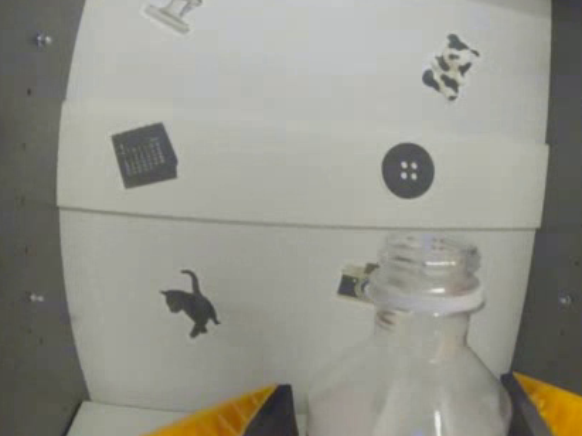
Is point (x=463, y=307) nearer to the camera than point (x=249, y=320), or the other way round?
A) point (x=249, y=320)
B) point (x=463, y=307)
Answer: B
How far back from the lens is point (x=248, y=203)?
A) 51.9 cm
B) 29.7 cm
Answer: B
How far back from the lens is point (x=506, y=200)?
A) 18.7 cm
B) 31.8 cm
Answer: B
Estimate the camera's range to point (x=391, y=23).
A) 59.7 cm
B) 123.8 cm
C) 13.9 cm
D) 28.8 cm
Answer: D
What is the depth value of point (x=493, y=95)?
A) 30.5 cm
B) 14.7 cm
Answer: A
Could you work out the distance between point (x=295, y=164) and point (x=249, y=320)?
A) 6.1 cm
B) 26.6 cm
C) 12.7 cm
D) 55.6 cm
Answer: C
